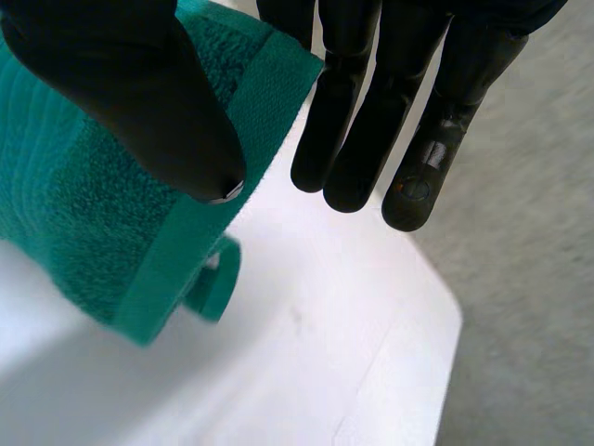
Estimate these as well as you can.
Assess if point column 174, row 378 is at a larger distance from the camera than point column 346, row 368.

No.

From this vantage point, how far off is point column 277, row 169? Round it.

It's roughly 0.53m from the lens.

Estimate depth: point column 381, row 297. Round it.

About 0.54m.

Nearer to camera: point column 492, row 91, or point column 485, row 342?

I'd say point column 492, row 91.

